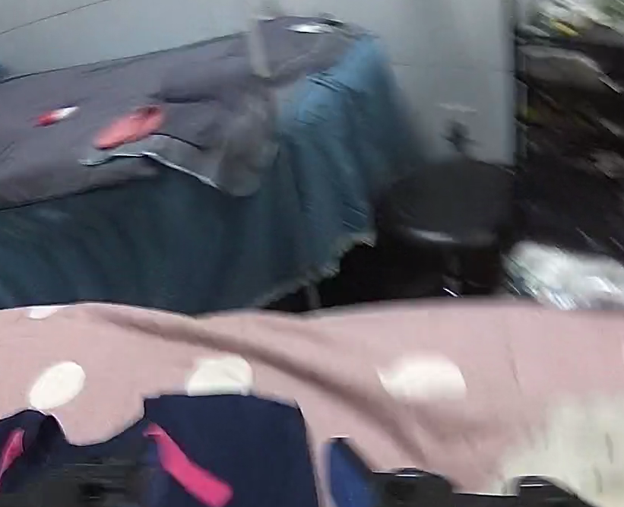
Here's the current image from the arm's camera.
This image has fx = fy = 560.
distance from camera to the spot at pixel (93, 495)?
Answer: ~83 mm
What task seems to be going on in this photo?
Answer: Someone or something seems to be handling a dark navy piece of fabric, possibly a garment, on a covered surface.
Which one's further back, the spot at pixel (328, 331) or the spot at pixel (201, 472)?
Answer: the spot at pixel (328, 331)
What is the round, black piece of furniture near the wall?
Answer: A stool
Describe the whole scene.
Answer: In the foreground, dark navy fabric with bright pink strips lies on a pink cloth with white spots, with black gripper parts at the bottom edge. Behind it is a table or bed covered in grey and teal cloth with a few small items on top, including a reddish one. A dark round stool stands by a pale wall, and a cluttered dark area with some plastic-looking material is on the right.
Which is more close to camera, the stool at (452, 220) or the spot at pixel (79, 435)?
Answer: the spot at pixel (79, 435)
